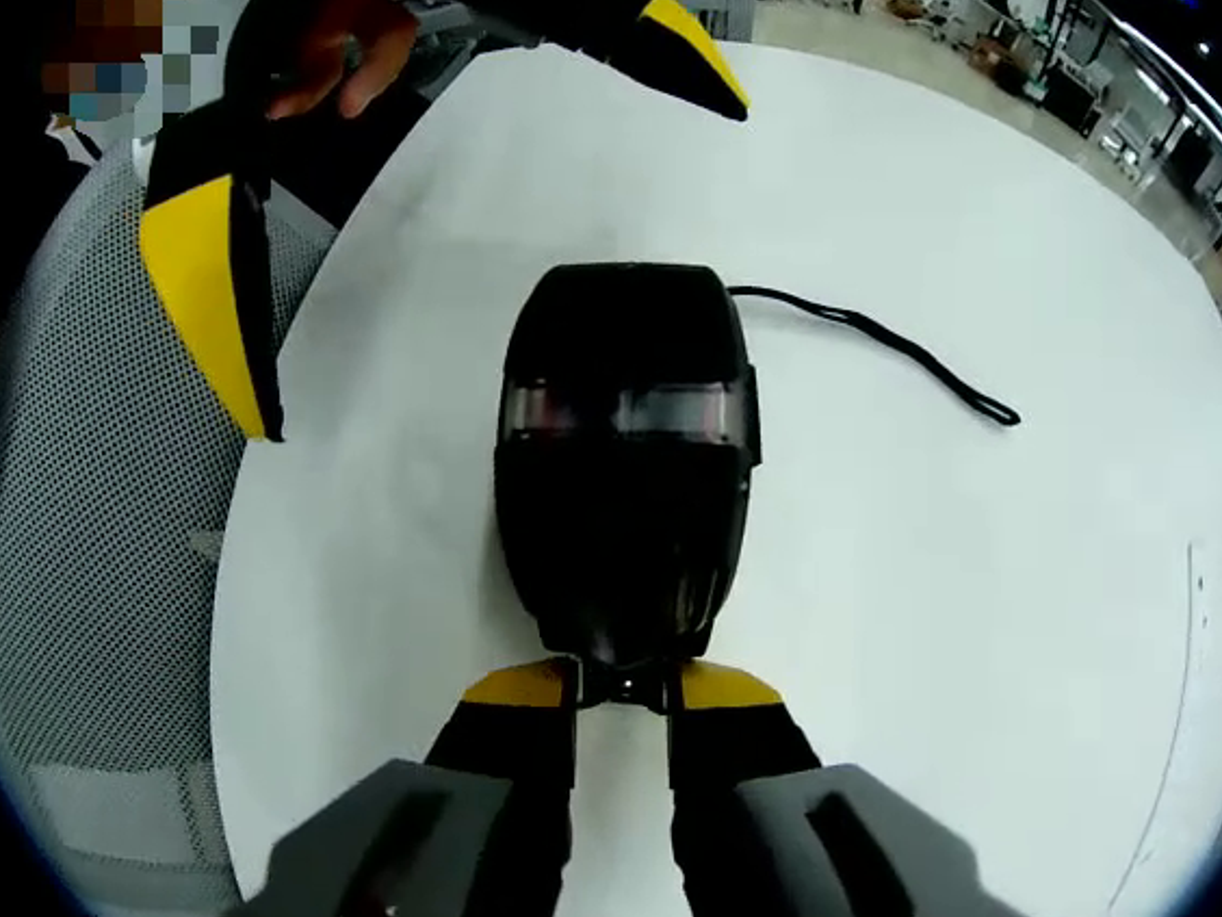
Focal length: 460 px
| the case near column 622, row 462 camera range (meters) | 0.067 |
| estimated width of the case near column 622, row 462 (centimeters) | 4.0 |
